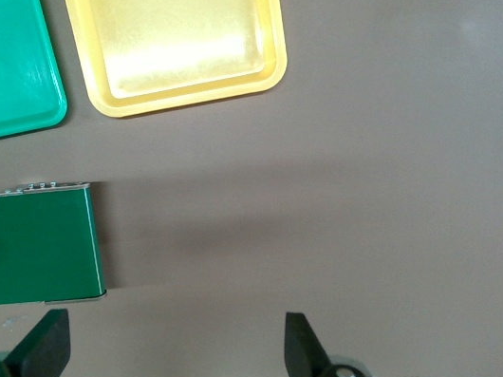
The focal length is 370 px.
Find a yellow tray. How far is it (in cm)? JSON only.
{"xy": [174, 31], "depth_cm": 48.7}
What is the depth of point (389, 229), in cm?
54.7
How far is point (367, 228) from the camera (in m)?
0.546
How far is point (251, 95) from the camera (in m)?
0.505
